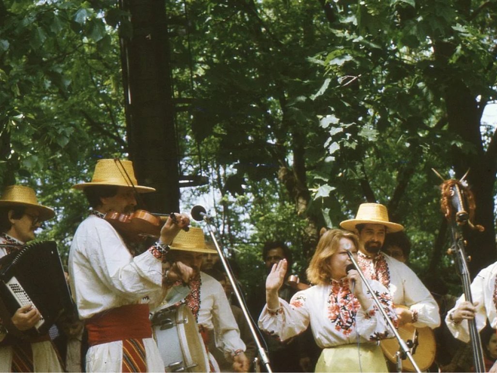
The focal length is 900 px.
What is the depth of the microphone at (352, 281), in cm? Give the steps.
Opposite edges: (345, 267), (353, 287)
Actual size parallel to the image plane ≈ 16.3 cm
Size in pixels = √((353 − 345)² + (287 − 267)²) = 22 px
Depth = focal length × actual size ÷ size in pixels = 900 × 16.3 ÷ 22 = 666.8 cm
